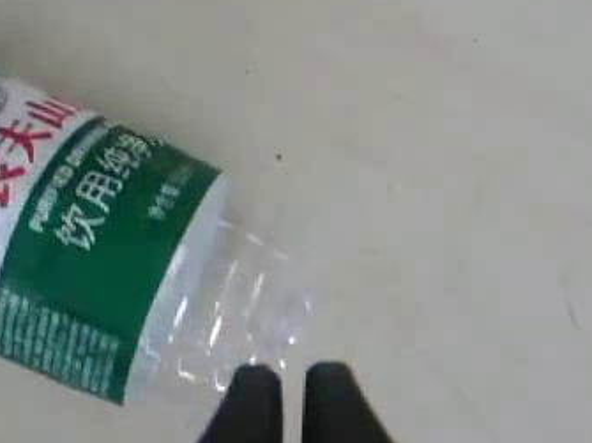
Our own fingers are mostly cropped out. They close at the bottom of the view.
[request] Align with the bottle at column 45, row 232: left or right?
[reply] left
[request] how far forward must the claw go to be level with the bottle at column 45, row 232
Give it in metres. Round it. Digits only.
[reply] 0.10
